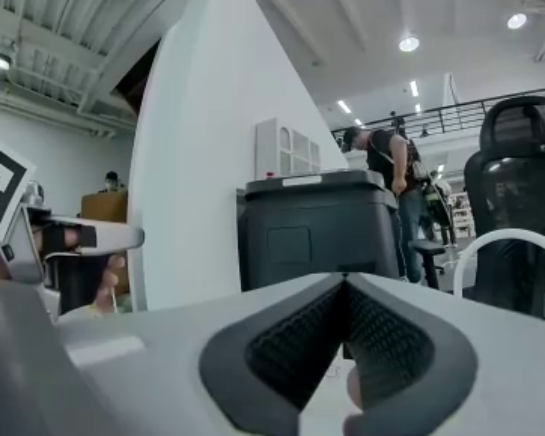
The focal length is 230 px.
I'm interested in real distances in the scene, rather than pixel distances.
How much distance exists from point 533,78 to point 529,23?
143.2cm

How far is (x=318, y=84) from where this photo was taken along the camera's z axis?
5608 mm

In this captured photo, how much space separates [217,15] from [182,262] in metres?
0.874

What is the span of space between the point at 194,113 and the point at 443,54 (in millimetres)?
6208

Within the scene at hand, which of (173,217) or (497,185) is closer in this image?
(497,185)

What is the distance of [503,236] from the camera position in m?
0.225

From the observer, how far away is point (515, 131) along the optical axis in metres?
0.365

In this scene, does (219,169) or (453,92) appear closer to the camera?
(219,169)

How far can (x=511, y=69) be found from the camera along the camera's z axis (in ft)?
8.451

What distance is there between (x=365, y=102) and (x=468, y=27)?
3.443 m

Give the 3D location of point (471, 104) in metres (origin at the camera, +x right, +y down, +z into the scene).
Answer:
(4.490, -2.510, 3.414)

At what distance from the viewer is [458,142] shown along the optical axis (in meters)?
3.605

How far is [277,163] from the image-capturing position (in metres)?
2.128

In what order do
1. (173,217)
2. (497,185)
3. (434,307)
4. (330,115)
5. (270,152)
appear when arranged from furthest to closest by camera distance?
1. (330,115)
2. (270,152)
3. (173,217)
4. (497,185)
5. (434,307)

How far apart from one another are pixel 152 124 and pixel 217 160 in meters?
0.272

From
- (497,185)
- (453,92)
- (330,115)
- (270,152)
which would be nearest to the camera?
(497,185)

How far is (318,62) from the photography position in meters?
5.380

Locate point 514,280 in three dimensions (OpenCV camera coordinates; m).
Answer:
(0.680, 0.242, 0.438)

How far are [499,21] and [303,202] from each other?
21.055 ft

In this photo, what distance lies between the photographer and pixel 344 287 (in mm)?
106

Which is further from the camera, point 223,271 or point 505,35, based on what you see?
point 505,35

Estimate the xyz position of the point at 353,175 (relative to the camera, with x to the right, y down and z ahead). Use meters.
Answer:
(0.245, -0.129, 0.666)

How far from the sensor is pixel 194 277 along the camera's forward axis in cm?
69.2
